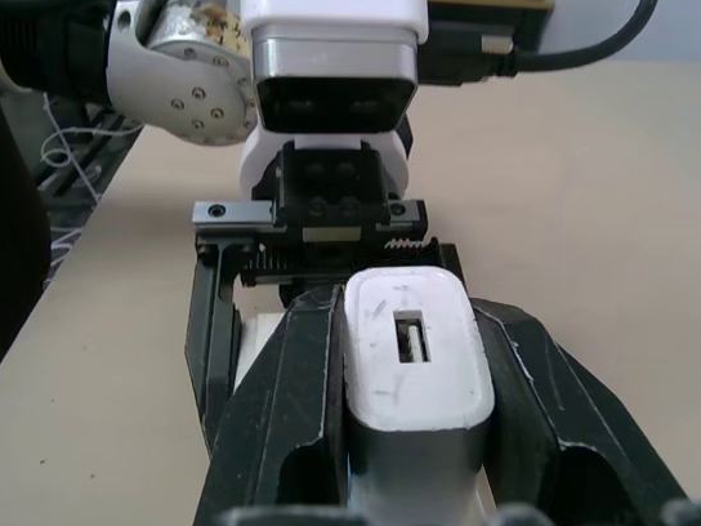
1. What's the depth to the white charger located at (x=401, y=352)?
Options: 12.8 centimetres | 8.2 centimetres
8.2 centimetres
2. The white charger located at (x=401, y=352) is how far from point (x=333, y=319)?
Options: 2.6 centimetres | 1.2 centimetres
1.2 centimetres
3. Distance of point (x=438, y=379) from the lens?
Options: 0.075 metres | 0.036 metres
0.075 metres
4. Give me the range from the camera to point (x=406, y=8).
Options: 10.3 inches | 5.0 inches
5.0 inches
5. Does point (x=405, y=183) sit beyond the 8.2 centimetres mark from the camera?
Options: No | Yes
Yes
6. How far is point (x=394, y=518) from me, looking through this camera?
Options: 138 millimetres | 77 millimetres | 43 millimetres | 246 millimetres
77 millimetres
